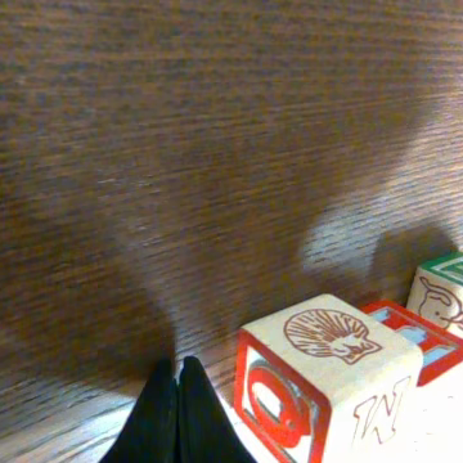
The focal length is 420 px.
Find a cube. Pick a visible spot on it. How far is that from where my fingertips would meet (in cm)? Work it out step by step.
Where the fingertips would meet: pixel (176, 380), depth ≈ 9.5 cm
Cube: pixel (327, 364), depth ≈ 9.0 cm
Forward = object depth - fingertip depth = 9.0 - 9.5 = -0.5 cm
Right of the fingertips ≈ 3.3 cm
Down from the fingertips ≈ -0.5 cm
Distance = √(forward² + right² + down²) = √((-0.5)² + 3.3² + (-0.5)²) = 3.4 cm
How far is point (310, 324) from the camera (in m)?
0.103
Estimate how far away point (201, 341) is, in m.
0.099
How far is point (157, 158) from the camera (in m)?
0.077
